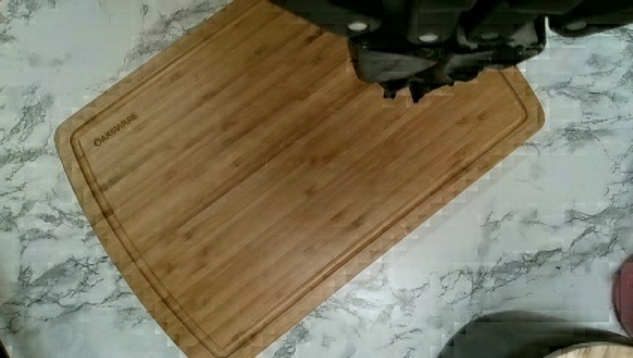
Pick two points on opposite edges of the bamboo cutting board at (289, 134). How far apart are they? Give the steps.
Physical span: about 29.4 cm
Endpoints: (203, 23), (381, 253)
Span in the image = sqrt((381 - 203)^2 + (253 - 23)^2) = 291 px
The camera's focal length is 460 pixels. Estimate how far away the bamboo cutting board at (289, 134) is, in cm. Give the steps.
Distance = focal length * physical span / span in the image = 460 * 29.4 / 291 = 46.5 cm
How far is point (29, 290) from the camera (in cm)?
44.1
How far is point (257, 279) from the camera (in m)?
0.425
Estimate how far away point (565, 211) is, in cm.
44.2
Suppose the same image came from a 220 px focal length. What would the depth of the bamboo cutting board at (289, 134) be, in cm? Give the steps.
Distance = focal length * physical span / span in the image = 220 * 29.4 / 291 = 22.2 cm
